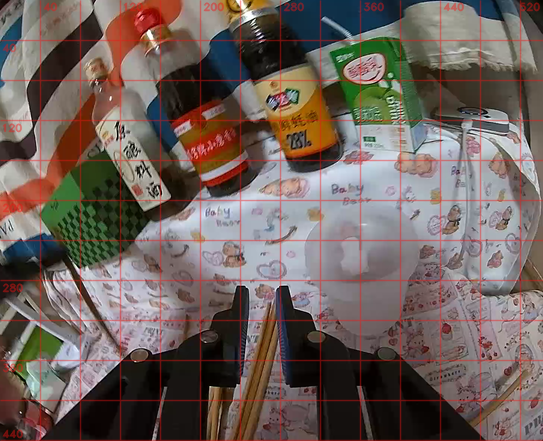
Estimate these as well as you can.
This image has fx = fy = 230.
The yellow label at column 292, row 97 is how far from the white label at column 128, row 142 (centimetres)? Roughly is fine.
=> ~20 cm
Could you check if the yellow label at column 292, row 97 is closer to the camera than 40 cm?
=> yes
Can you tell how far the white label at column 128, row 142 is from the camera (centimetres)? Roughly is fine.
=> ~23 cm
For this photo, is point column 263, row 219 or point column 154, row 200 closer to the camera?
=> point column 263, row 219
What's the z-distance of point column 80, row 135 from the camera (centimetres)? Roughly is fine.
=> ~28 cm
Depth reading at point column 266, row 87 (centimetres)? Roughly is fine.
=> ~18 cm
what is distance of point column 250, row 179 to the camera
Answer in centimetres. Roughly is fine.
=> ~26 cm
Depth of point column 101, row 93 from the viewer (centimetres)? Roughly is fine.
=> ~20 cm
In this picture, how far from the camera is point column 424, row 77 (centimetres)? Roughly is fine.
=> ~21 cm
